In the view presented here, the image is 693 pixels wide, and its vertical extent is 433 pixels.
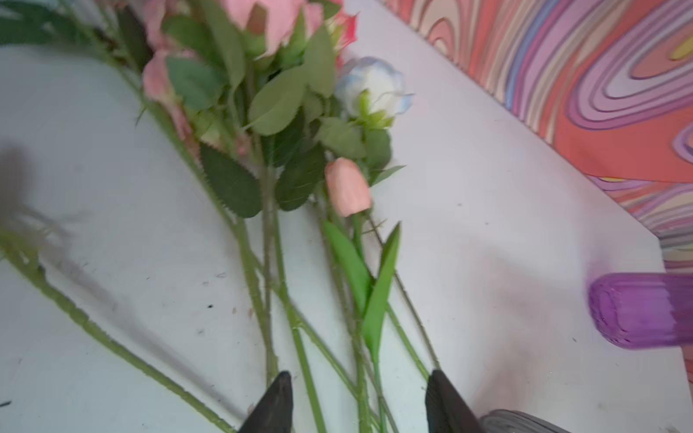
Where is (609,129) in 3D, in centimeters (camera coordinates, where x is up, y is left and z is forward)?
(14.6, -47.4, 50.6)

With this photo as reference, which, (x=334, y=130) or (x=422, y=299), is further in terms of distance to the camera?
(x=422, y=299)

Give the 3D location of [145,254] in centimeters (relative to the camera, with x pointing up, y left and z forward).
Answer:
(-2.5, 13.9, 21.0)

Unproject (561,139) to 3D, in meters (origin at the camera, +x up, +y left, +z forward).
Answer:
(0.138, -0.414, 0.546)

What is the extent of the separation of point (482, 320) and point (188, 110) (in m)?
0.35

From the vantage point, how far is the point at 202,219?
23.2cm

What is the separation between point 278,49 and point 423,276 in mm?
243

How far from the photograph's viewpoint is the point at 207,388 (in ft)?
0.66

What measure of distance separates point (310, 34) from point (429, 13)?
0.934ft

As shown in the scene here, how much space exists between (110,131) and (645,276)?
2.105ft

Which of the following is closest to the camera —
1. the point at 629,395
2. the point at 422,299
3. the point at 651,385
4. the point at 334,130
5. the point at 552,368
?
the point at 334,130

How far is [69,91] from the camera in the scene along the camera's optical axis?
0.22m

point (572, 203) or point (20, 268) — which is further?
point (572, 203)

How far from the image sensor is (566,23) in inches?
15.88

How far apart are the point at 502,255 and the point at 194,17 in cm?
39.4

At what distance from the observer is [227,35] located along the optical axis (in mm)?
189

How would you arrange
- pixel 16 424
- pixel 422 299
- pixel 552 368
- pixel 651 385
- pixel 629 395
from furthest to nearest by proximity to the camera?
pixel 651 385 → pixel 629 395 → pixel 552 368 → pixel 422 299 → pixel 16 424

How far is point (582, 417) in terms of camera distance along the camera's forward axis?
1.180 ft

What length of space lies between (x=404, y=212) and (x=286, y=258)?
142 mm

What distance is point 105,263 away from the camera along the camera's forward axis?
0.20m

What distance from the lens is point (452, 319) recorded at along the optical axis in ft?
1.02

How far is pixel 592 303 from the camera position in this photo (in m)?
0.43

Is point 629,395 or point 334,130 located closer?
point 334,130
